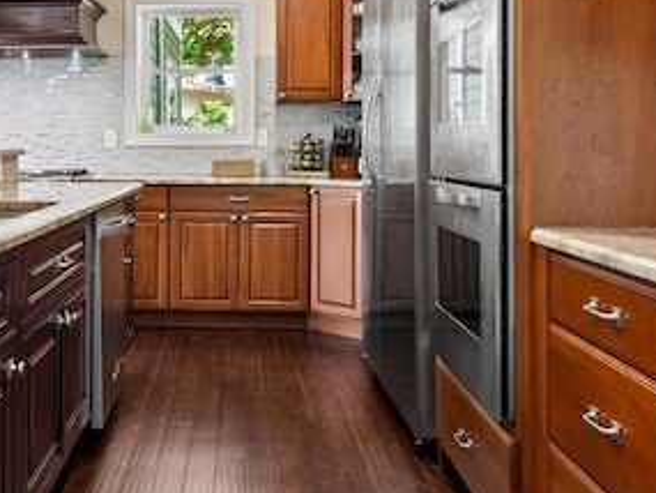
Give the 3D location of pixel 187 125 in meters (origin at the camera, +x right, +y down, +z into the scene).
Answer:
(-0.96, -0.82, 4.74)

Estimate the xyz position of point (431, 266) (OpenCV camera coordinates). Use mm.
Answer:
(323, 54, 2454)

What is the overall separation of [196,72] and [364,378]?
2.38 meters

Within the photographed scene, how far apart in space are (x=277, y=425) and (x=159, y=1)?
3013 millimetres

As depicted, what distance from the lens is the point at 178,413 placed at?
9.55 ft

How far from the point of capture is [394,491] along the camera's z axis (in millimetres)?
2391

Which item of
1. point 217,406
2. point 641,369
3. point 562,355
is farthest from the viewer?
point 217,406

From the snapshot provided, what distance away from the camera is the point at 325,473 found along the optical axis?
2483mm

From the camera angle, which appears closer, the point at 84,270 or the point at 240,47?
the point at 84,270

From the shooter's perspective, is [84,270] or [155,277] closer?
[84,270]

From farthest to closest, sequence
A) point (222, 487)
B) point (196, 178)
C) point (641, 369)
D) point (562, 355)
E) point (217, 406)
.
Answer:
point (196, 178) > point (217, 406) > point (222, 487) > point (562, 355) > point (641, 369)

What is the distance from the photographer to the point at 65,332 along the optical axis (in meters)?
2.13

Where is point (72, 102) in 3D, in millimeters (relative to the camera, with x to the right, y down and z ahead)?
(-1734, -973, 4596)

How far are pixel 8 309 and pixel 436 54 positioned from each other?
1.50 m

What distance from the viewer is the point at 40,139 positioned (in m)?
4.59

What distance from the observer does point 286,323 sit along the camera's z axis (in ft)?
14.3

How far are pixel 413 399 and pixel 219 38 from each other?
9.76 ft

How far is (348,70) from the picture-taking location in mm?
4377

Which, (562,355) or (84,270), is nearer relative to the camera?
(562,355)

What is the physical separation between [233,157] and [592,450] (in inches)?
138

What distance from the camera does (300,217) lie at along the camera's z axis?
4.21 metres

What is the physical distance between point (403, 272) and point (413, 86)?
692mm

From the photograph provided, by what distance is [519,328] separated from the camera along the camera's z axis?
6.04 ft
